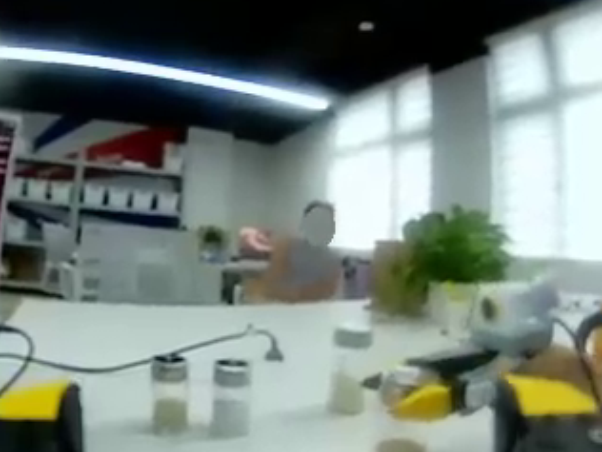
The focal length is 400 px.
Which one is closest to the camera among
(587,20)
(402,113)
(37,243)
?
(587,20)

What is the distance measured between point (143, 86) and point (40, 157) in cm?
168.5

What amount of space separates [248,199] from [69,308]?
4.856m

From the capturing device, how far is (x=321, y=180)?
4972 millimetres

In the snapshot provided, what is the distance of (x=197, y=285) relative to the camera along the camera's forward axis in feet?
5.544

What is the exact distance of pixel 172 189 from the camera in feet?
17.272

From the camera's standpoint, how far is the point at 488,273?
3.730 ft

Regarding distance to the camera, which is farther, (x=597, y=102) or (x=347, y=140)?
(x=347, y=140)

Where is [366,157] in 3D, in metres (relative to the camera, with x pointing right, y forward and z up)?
(0.712, 4.208, 0.737)

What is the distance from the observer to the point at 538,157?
2448 mm

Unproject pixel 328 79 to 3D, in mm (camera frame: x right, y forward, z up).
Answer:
(316, 4244, 1644)

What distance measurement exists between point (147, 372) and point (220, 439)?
0.249 m

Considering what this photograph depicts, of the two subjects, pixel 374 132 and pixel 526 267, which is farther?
pixel 374 132

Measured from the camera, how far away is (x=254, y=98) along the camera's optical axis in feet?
17.138

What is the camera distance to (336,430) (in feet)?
1.512

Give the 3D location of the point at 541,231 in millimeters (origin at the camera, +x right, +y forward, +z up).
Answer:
(1680, 2406, -55)

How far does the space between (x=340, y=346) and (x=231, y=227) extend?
5206mm

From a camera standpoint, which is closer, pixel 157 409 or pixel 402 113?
pixel 157 409

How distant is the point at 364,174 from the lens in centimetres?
423.7

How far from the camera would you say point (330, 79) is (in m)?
4.237

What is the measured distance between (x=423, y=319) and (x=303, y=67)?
10.922ft

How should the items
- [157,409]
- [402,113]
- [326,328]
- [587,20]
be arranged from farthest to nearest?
[402,113] → [587,20] → [326,328] → [157,409]

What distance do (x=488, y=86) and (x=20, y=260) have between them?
5.390 metres
